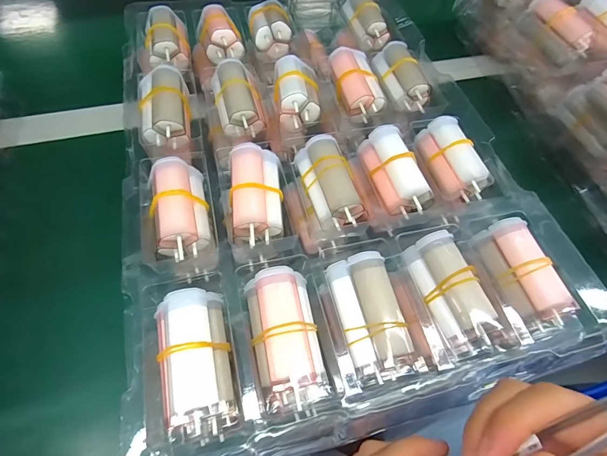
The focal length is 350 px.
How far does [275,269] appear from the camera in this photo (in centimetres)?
20.2

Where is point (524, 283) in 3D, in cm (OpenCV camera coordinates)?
(13.4, 3.3, 21.0)

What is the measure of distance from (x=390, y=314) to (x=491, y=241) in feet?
0.308

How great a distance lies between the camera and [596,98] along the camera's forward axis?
282 mm

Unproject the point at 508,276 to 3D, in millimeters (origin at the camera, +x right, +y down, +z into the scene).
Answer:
(129, 31, 218)

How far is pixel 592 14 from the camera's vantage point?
32.0 centimetres

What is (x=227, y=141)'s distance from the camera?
29.6cm

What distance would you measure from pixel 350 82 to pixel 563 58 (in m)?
0.195

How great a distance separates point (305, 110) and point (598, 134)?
0.246 metres

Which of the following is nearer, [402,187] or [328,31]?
[402,187]

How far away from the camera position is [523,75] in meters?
0.353

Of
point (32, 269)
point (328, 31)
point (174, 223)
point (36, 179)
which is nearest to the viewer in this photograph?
point (174, 223)

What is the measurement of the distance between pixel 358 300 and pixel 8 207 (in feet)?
0.993

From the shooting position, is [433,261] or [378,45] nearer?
[433,261]

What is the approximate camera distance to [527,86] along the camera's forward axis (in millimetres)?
358

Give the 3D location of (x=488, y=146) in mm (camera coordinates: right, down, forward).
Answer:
(145, -64, 273)

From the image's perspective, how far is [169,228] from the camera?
8.33 inches

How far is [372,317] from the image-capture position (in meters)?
0.193

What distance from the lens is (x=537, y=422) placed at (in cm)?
14.8

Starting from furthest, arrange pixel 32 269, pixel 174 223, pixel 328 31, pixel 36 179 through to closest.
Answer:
pixel 328 31, pixel 36 179, pixel 32 269, pixel 174 223

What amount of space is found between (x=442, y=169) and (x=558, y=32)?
7.04 inches

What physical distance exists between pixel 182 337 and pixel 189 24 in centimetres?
31.3
